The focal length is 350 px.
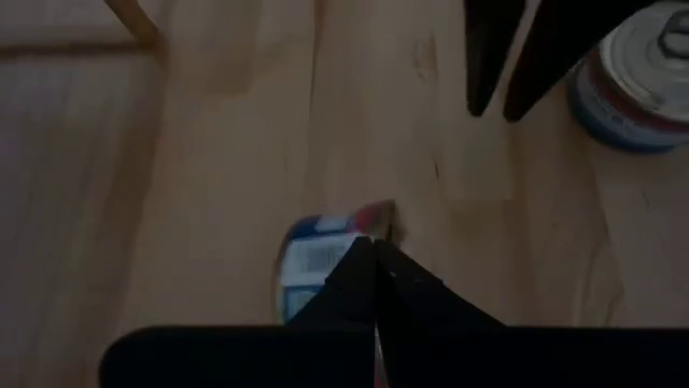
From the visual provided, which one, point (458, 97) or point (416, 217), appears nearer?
point (416, 217)

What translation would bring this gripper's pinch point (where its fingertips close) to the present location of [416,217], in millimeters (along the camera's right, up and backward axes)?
(32, 7, -105)

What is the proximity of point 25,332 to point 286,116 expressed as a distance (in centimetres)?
21.0

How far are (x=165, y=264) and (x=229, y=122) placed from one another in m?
0.105

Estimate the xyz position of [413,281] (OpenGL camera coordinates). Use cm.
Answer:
(1.5, -1.9, -7.6)

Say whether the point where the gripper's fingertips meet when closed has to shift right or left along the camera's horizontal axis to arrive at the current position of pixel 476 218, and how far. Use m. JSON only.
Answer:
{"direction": "right", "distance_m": 0.068}

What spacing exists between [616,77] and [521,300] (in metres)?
0.133

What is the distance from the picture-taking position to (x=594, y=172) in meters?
0.214

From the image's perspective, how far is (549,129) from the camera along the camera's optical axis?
22.6 cm

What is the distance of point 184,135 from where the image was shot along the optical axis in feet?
0.814

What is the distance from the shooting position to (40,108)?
0.267m

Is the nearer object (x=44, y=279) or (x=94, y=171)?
(x=44, y=279)

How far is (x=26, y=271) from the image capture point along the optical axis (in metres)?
0.223

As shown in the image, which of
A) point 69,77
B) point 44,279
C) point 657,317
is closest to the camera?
point 657,317

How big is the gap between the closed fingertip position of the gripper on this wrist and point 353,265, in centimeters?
2.7

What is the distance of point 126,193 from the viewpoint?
236 mm

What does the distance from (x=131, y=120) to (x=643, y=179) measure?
1.138 feet

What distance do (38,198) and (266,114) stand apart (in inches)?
6.66

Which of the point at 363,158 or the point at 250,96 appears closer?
the point at 363,158

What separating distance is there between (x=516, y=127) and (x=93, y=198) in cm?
29.0

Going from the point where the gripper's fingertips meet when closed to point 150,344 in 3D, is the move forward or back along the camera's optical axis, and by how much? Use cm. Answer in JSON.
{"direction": "back", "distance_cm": 7.5}

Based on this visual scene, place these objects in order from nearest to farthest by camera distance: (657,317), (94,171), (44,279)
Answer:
(657,317) < (44,279) < (94,171)

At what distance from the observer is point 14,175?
24.8 cm

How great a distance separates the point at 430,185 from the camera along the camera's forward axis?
8.68 inches

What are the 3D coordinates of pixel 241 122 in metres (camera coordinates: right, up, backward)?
(-0.075, 0.053, -0.248)

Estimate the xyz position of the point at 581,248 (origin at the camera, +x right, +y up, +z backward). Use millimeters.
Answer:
(136, -30, -200)

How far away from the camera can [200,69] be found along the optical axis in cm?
26.7
